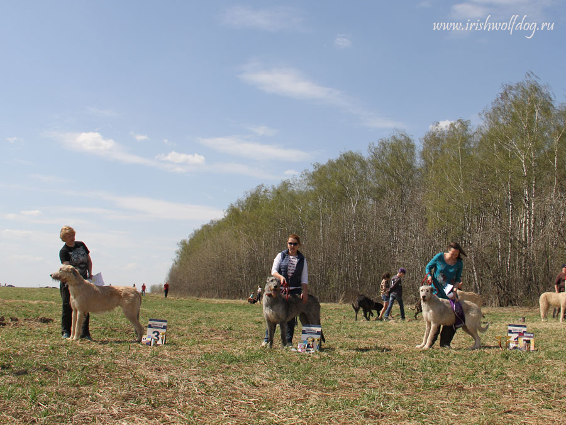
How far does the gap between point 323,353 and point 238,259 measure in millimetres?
40715

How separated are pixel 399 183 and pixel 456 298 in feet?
91.9

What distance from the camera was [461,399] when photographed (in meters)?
4.25

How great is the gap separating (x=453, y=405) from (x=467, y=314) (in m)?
3.68

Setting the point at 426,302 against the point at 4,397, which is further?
the point at 426,302

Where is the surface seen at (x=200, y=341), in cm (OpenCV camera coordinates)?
(-137, 214, 786)

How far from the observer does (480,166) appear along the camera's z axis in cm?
2556

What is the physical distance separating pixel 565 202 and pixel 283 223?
2362cm

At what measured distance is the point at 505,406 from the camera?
4039mm

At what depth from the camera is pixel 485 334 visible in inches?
378

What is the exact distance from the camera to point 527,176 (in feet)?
74.6

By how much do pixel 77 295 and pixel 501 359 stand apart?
621 centimetres

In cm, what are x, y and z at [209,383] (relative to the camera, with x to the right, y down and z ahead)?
(-73, 169, 470)

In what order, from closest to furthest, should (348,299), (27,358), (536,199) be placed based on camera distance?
(27,358) → (536,199) → (348,299)

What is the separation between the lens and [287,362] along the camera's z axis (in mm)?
5770

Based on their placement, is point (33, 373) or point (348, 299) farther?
point (348, 299)

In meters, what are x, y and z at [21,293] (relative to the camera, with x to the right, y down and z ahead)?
(-18.21, 5.62, 33.06)

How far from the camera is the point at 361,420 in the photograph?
3.68 metres

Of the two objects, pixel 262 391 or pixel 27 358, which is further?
pixel 27 358

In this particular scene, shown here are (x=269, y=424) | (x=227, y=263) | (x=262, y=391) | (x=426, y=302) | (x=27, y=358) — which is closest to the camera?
(x=269, y=424)

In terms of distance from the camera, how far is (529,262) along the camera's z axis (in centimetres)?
2222

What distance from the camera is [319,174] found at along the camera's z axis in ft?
125

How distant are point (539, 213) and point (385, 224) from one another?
12.1 m
